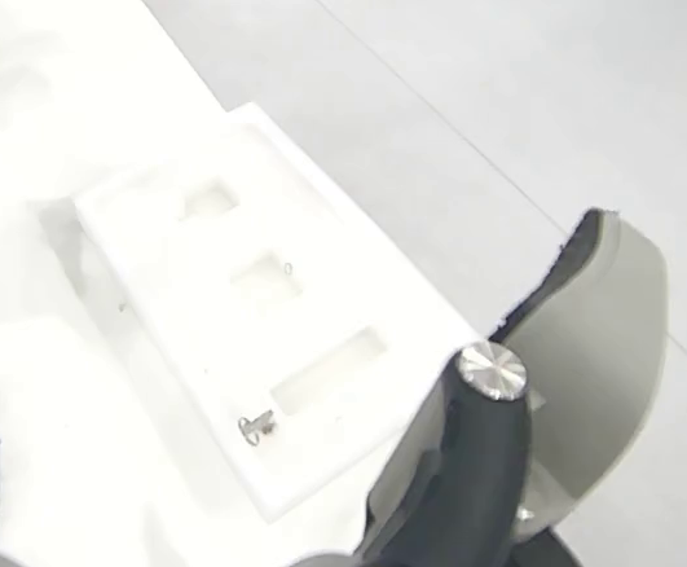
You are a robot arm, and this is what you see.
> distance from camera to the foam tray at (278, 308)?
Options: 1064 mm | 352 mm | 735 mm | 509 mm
509 mm
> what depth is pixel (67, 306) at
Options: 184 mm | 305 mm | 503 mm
503 mm
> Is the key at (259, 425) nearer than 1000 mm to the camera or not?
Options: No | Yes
Yes
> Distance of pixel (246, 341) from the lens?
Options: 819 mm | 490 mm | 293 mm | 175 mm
490 mm
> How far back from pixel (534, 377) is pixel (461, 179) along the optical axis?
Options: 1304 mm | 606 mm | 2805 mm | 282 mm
1304 mm
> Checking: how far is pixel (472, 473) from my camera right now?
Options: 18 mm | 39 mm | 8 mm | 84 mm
84 mm
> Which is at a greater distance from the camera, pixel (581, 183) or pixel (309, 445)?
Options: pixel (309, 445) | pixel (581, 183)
pixel (581, 183)
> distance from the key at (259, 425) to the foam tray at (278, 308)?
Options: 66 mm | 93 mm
93 mm
